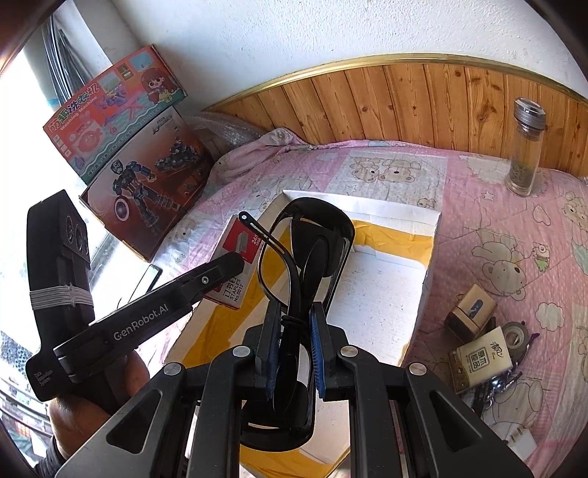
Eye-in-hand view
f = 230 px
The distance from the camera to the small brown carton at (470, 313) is 18.8 centimeters.
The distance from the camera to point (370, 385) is 6.1 centimeters.
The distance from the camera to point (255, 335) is 9.3 centimeters.
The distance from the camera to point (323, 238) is 12.7 centimeters.
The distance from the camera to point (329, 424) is 21.7 centimeters.
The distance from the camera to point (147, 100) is 51.3 centimeters.
